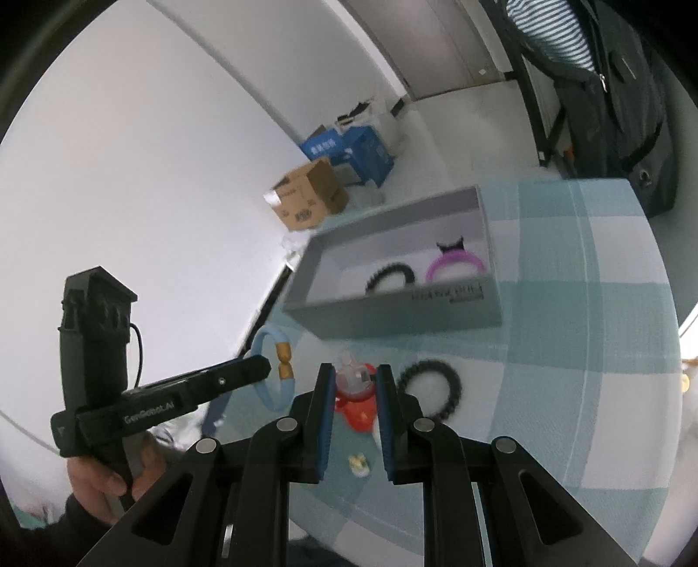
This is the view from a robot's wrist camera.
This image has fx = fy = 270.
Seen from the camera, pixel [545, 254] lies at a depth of 18.5 cm.
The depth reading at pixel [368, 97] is 156.3 cm.
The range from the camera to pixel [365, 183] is 124.6 cm.
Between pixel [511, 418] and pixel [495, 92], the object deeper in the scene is pixel [495, 92].
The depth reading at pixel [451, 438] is 6.6 cm.
